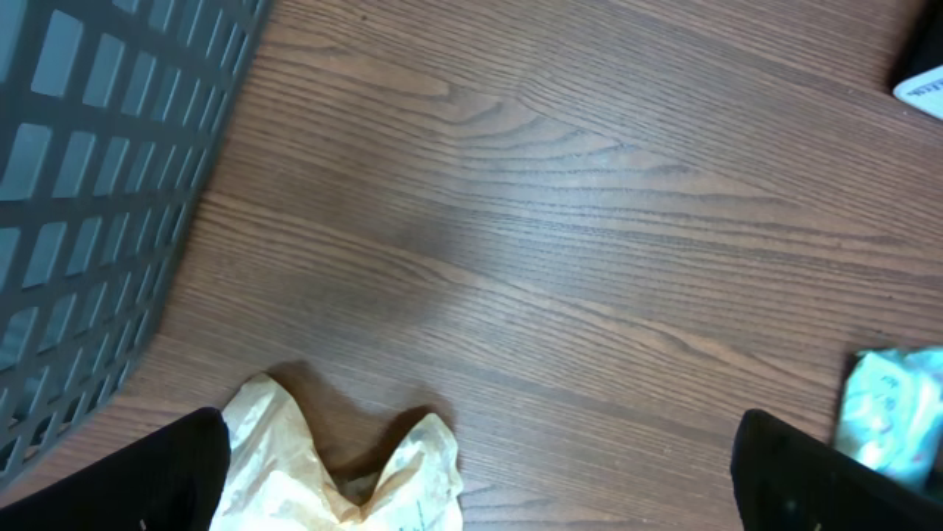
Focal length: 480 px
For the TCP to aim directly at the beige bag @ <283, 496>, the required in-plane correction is 4.9 in to the left and 7.8 in down.
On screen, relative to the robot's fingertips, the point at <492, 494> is lower.
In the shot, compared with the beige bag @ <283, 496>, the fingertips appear higher.
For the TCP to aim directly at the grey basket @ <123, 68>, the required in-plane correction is 5.3 in to the left and 2.4 in up.
